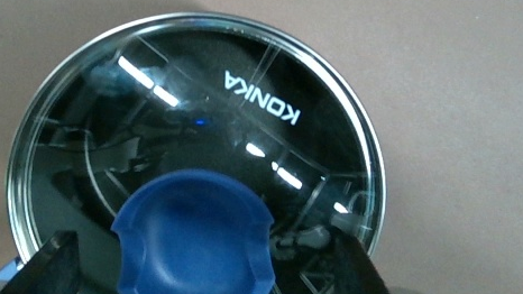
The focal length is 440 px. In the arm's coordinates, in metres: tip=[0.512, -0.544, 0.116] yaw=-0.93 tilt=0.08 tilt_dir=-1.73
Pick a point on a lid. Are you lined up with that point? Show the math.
Lid: pixel (217, 93)
Where the gripper would land: (207, 260)
Gap right in the image: about 0.005 m
Gap up in the image: about 0.059 m
Image right, in the arm's axes = (cos(yaw), sin(yaw)) = (cos(-0.93), sin(-0.93)) = (0.598, -0.802)
Image up, in the arm's axes = (-sin(yaw), cos(yaw)) = (0.802, 0.598)
Move = gap right * image right + gap up * image up = 0.005 * (0.598, -0.802) + 0.059 * (0.802, 0.598) = (0.050, 0.031) m
New position = tip + move = (0.512, -0.544) + (0.050, 0.031) = (0.562, -0.513) m
Length of the move = sqrt(0.050^2 + 0.031^2) = 0.059 m
Lined up (within 0.02 m)? 0.059 >= 0.02, so no
